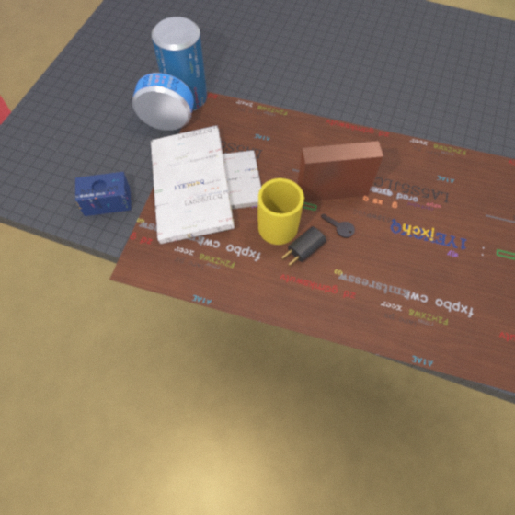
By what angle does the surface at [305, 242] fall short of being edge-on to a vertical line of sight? approx. 89°
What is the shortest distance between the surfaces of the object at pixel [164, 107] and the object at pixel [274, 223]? approx. 18.3 cm
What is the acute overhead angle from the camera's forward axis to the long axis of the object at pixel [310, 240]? approx. 46°
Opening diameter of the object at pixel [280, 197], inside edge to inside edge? approx. 4.8 cm
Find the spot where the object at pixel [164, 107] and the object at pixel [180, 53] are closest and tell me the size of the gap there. approx. 0.5 cm
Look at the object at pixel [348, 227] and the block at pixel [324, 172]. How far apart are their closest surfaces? approx. 2.4 cm
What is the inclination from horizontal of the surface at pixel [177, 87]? approx. 38°
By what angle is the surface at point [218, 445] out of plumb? approx. 90°
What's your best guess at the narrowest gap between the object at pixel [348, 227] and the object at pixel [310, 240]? approx. 2.4 cm
